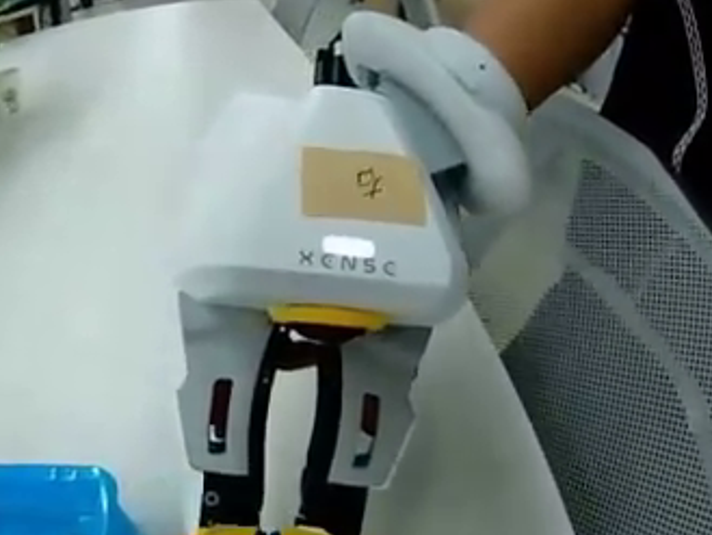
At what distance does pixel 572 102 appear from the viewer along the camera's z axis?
30.2 centimetres

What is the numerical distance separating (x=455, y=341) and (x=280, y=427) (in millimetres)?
136

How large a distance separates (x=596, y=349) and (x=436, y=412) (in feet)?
0.431

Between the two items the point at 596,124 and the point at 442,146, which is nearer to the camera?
the point at 442,146

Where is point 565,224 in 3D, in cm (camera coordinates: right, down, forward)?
(16.0, -3.6, 32.1)

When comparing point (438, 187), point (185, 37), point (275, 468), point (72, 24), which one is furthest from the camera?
point (72, 24)

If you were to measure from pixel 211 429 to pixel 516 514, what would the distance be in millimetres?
183

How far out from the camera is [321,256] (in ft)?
0.289

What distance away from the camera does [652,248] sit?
0.260 m

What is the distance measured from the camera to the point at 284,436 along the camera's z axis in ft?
0.788

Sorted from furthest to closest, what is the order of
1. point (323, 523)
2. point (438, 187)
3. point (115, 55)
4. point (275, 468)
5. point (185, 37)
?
1. point (185, 37)
2. point (115, 55)
3. point (275, 468)
4. point (323, 523)
5. point (438, 187)

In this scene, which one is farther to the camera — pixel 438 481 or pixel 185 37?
pixel 185 37

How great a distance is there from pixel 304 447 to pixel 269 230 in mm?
183

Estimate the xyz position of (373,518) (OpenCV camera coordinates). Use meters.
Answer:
(0.014, 0.128, 0.211)

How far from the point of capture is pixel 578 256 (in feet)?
1.024

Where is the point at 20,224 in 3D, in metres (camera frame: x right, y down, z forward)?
(-0.320, -0.053, 0.355)

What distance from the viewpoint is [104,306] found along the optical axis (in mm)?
293

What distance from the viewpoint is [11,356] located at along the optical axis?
24.7 centimetres

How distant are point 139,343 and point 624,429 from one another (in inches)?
13.18

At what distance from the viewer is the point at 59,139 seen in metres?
0.494

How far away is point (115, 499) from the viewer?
158 mm

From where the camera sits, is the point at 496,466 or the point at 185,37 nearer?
the point at 496,466

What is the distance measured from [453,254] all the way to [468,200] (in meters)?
0.025
